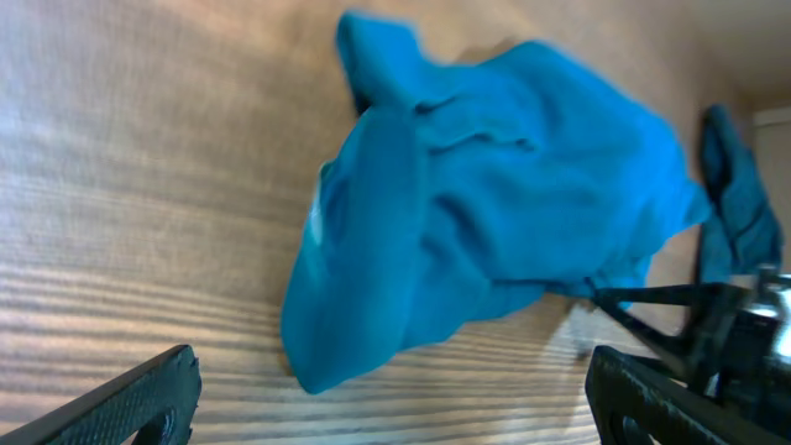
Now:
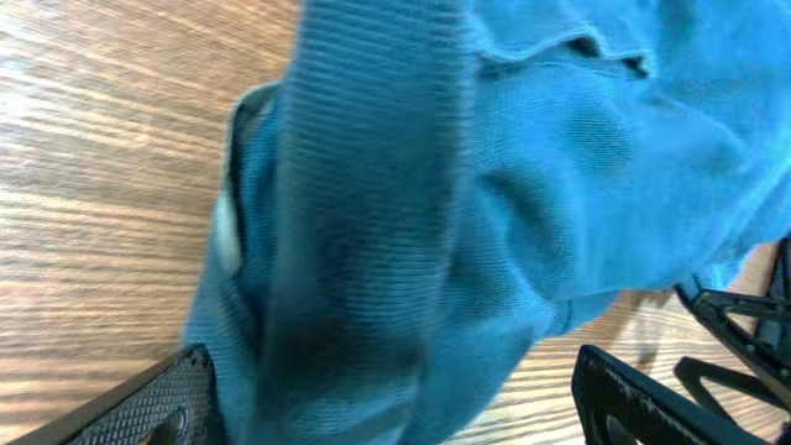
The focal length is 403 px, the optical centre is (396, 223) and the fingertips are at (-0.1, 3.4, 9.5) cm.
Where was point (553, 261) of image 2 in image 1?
[485, 253]
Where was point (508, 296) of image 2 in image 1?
[459, 269]
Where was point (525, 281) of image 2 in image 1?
[469, 262]
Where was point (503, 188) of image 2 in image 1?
[448, 207]
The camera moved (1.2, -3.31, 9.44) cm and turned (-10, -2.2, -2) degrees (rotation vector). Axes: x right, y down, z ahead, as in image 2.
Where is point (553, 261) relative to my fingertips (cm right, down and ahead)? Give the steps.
Match in image 1: (485, 253)
Lens distortion: small
Without the rotation = (485, 253) rotated by (10, 2.2, 2) degrees = (502, 186)
Shift in y = 186 - 261 = -75 px
Pixels from centre = 186 - 223 = -37 px
Depth = (focal length * move down - pixels from centre * move ahead) / shift = (403 * (-3.31) - (-37) * 9.44) / (-75) = (-1333.93 - (-349.28)) / (-75) = -984.65 / (-75) = 13.1 cm
Right of the camera = (x - centre x) * depth / focal length = (553 - 396) * 13.1 / 403 = 5.1 cm
Down from the camera = (y - centre y) * depth / focal length = (261 - 223) * 13.1 / 403 = 1.2 cm
Offset = (right, down, depth) - fingertips = (5.1, 1.2, 13.1) - (-0.1, 3.4, 9.5) = (5.2, -2.2, 3.6) cm
Between the fingers? no
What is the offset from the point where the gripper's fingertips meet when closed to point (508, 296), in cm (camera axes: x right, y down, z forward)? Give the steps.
Match in image 1: (459, 269)
Lens distortion: small
Without the rotation = (459, 269) rotated by (10, 2.2, 2) degrees = (474, 201)
Shift in y = 201 - 296 = -95 px
Pixels from centre = 201 - 223 = -22 px
Depth = (focal length * move down - pixels from centre * move ahead) / shift = (403 * (-3.31) - (-22) * 9.44) / (-95) = (-1333.93 - (-207.68)) / (-95) = -1126.25 / (-95) = 11.9 cm
Right of the camera = (x - centre x) * depth / focal length = (508 - 396) * 11.9 / 403 = 3.3 cm
Down from the camera = (y - centre y) * depth / focal length = (296 - 223) * 11.9 / 403 = 2.2 cm
Offset = (right, down, depth) - fingertips = (3.3, 2.2, 11.9) - (-0.1, 3.4, 9.5) = (3.4, -1.2, 2.4) cm
Between the fingers? no
